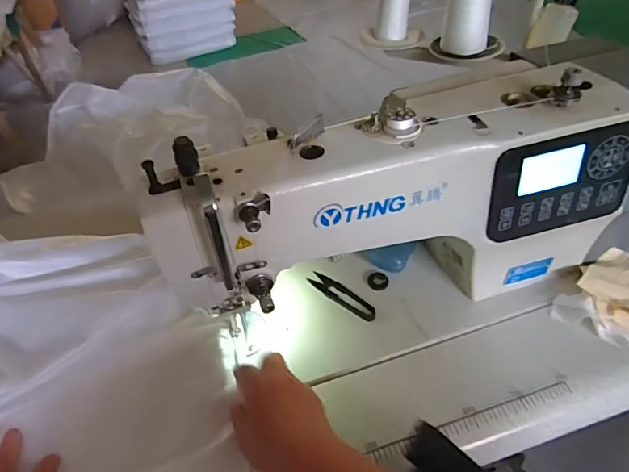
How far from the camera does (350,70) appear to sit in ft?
8.554

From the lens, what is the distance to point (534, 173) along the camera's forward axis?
42.5 centimetres

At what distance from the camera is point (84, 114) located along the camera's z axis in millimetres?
1582

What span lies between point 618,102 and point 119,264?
53.5cm

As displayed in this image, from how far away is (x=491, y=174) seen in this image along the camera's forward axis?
0.412 meters

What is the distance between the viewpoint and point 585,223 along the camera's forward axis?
521 mm

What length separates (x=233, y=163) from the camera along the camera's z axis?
39.2 cm

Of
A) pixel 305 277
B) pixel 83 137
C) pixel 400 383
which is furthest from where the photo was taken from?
pixel 83 137

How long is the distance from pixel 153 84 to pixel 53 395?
1641 millimetres

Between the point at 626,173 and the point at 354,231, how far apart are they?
27.7 centimetres

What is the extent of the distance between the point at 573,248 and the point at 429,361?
0.705ft

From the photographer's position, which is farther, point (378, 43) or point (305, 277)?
point (378, 43)

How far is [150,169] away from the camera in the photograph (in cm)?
35.7

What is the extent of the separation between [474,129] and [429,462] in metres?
0.277

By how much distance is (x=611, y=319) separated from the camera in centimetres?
51.7

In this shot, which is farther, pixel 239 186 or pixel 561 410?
pixel 561 410

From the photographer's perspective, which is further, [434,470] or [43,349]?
[43,349]

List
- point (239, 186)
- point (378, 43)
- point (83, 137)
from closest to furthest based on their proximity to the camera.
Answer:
point (239, 186) < point (378, 43) < point (83, 137)

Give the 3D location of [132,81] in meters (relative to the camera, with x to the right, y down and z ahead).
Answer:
(-0.728, -0.622, 1.753)

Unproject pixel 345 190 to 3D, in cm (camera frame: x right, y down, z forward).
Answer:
(2.6, -3.9, 38.6)

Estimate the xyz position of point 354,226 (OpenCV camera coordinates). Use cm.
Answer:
(3.5, -1.0, 41.1)

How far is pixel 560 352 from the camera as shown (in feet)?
1.640

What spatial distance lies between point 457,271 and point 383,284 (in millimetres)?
88
